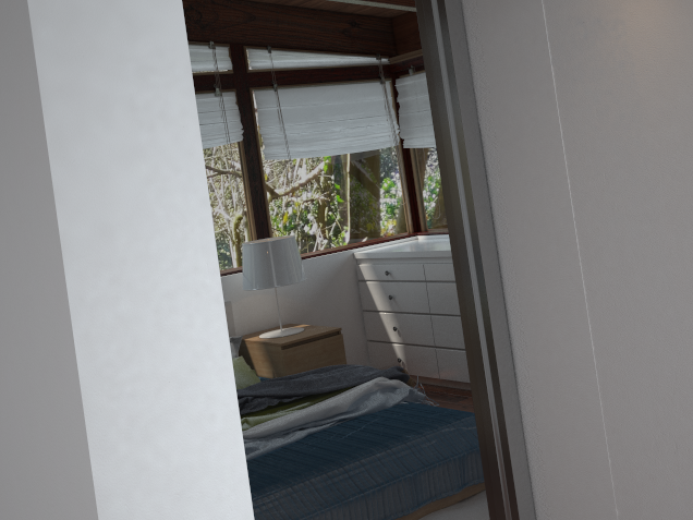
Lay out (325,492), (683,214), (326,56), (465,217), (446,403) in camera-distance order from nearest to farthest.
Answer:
(683,214), (465,217), (325,492), (446,403), (326,56)

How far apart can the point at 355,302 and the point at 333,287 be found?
212mm

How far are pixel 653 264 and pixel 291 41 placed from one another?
5.26 meters

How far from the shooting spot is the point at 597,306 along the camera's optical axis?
183 cm

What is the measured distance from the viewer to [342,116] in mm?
6808

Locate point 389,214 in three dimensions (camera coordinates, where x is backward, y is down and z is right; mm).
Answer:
(-7082, -343, 321)

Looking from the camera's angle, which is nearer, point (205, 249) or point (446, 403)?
point (205, 249)

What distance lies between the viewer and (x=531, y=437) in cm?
206

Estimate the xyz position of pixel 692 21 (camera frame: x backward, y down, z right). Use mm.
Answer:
(-1539, -401, 585)

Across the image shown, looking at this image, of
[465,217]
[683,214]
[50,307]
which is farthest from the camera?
[465,217]

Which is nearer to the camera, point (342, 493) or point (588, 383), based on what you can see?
point (588, 383)

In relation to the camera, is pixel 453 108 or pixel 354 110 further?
pixel 354 110

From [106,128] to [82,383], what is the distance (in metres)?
0.24

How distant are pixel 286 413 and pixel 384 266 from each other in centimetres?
200

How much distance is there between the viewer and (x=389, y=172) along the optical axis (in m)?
7.08

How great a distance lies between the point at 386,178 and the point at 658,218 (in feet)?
17.8

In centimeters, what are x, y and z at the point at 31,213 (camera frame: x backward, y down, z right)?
(-97, -5, -31)

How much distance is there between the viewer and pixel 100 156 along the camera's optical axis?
3.06ft

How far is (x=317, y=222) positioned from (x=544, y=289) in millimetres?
4829

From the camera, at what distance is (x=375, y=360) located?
6.72m

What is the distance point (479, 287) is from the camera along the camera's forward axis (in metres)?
2.03

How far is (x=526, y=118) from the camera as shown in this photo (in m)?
1.89

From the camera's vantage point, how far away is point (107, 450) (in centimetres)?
94
